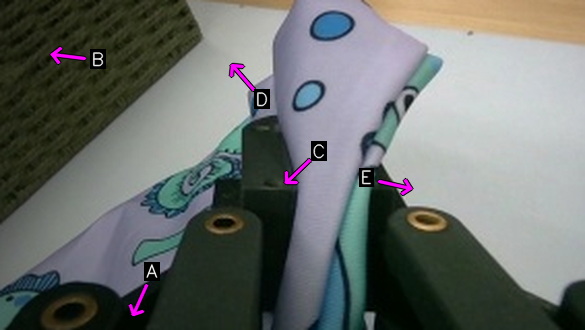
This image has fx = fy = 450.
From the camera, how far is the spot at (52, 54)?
Approximately 28.3cm.
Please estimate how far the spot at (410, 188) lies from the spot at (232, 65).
Approximately 17.7cm.
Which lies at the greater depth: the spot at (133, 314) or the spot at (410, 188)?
The spot at (410, 188).
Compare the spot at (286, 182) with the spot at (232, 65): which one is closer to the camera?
The spot at (286, 182).
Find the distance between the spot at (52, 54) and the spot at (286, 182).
Approximately 26.4cm.
